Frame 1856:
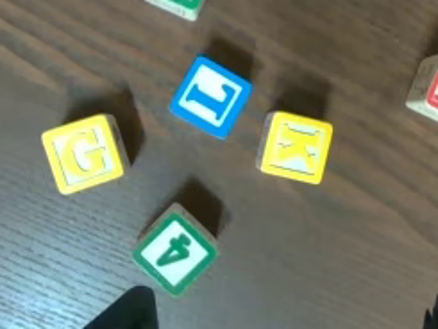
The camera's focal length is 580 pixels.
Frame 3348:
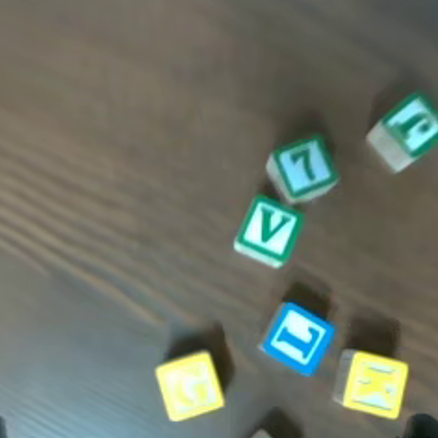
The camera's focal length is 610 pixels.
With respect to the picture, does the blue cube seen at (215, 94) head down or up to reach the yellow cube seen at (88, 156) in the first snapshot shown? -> down
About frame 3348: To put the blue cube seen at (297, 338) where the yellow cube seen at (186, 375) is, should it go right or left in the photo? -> left
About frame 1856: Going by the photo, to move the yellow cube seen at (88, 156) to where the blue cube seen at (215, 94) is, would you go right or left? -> right
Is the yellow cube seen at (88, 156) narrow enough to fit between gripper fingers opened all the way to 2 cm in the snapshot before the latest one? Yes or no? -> no
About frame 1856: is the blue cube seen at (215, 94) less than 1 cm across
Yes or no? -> no
